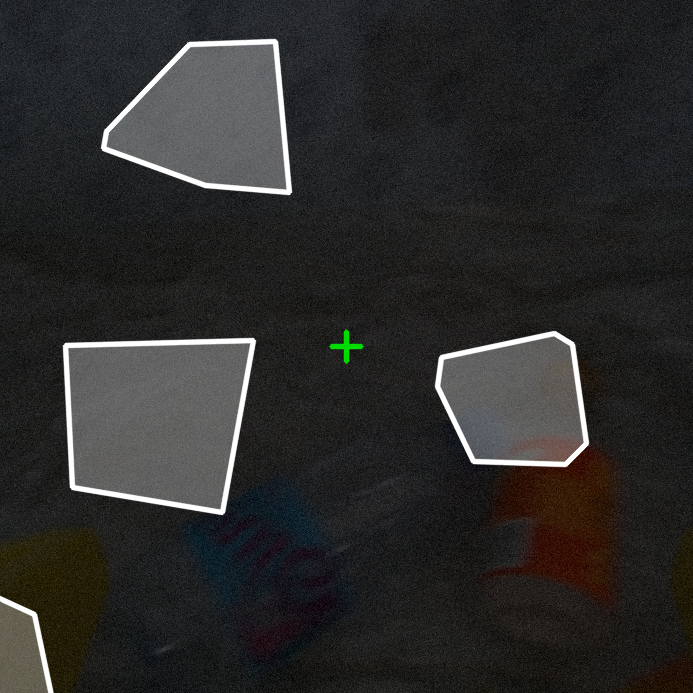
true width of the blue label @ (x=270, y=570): 4.8 centimetres
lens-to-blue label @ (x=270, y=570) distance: 22.0 centimetres
